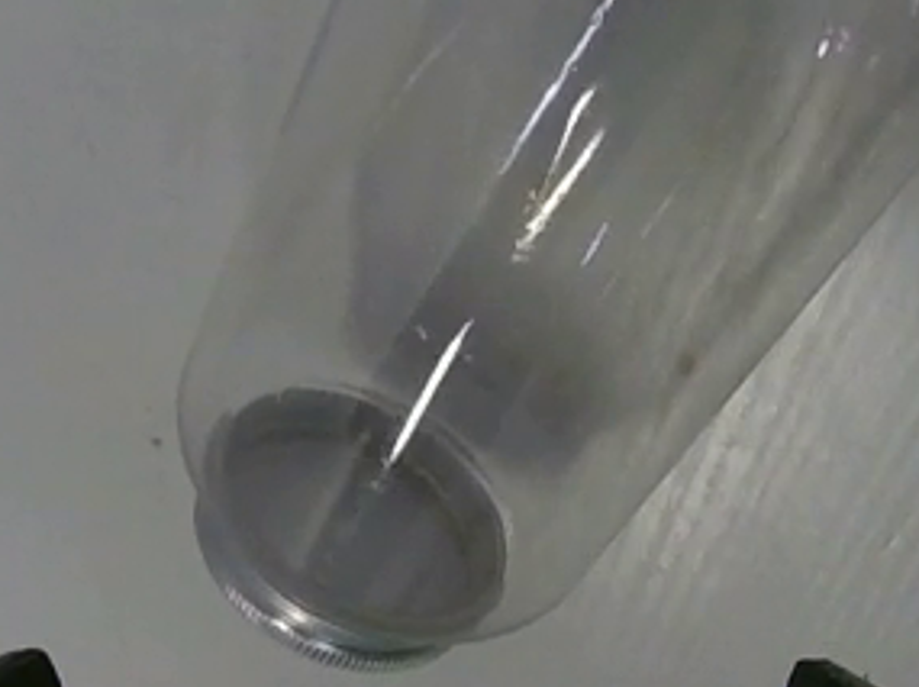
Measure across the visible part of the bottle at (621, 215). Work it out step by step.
Actual size ≈ 9.3 cm
Endpoints: (300, 83), (813, 294)
Apparent size = √((813 − 300)² + (294 − 83)²) = 555 px
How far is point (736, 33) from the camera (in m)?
0.18
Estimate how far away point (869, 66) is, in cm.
17.9
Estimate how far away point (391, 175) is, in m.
0.22
